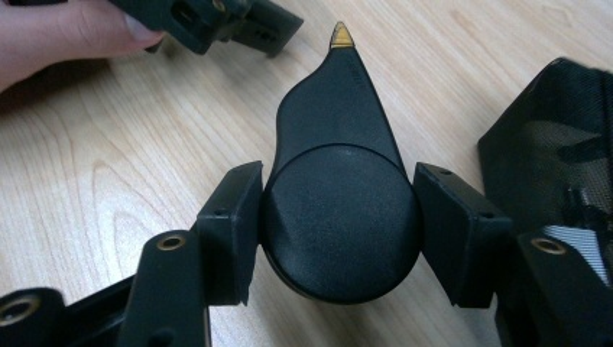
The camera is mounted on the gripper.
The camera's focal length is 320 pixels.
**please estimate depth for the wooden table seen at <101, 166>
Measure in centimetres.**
It's 15.1 cm away.

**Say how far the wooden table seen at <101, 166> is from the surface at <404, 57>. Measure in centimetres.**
Just about 17.2 cm.

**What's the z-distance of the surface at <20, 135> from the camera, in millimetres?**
Its depth is about 155 mm.

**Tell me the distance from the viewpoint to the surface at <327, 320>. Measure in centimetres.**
Depth: 12.9 cm.

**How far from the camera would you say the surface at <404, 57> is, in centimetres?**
Maybe 18.4 cm.

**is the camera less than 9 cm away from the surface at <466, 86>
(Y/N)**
N

